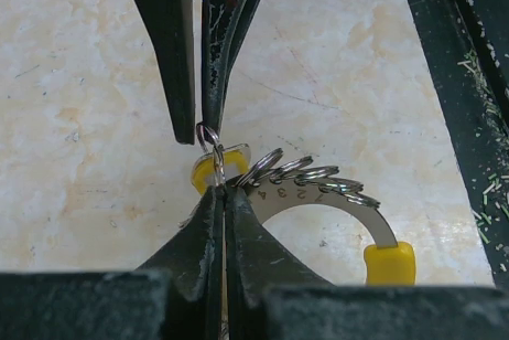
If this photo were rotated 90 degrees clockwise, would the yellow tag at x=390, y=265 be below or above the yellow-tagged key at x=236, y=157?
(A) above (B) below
B
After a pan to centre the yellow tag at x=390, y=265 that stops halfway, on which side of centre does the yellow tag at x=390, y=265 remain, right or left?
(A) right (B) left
A
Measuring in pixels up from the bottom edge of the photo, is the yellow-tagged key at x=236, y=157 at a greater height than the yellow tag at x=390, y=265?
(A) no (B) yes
B
